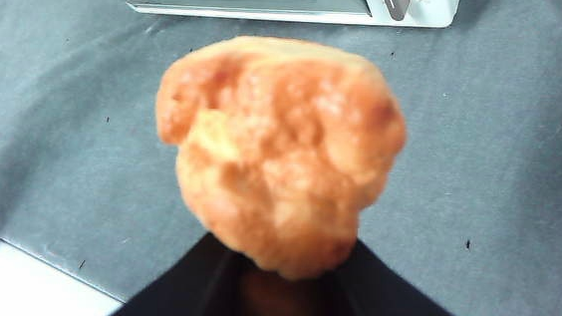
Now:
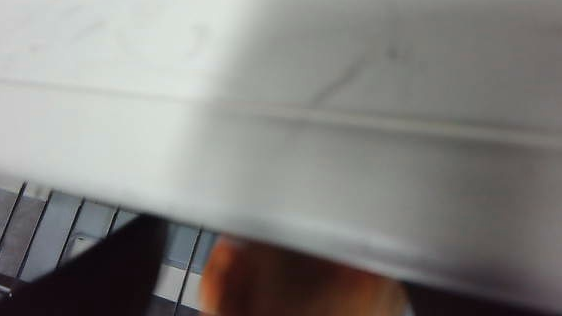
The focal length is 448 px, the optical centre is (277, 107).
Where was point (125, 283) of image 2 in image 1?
on the gripper
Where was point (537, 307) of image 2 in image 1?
on the gripper
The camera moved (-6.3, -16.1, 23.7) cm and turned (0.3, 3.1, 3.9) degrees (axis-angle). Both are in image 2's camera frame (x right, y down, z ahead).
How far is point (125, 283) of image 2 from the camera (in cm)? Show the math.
In image 1: it moves with the camera, so can't triangulate
Estimated depth ≈ 9.5 cm
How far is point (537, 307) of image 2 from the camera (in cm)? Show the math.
In image 1: it moves with the camera, so can't triangulate
Estimated depth ≈ 7.1 cm
